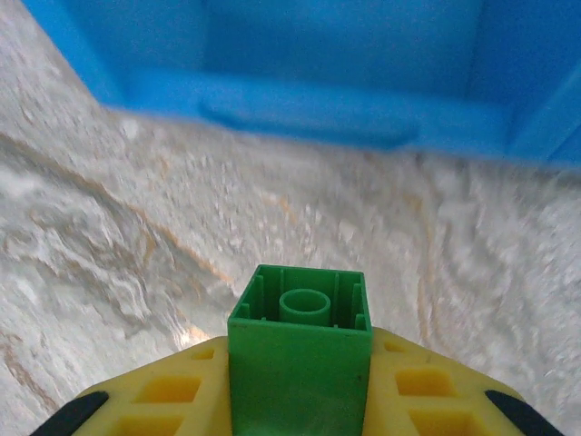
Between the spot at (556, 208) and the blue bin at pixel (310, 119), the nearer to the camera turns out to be the blue bin at pixel (310, 119).
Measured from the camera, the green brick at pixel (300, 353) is 8 cm away.
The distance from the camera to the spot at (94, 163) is 19 cm.
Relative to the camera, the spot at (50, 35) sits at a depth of 10 cm.
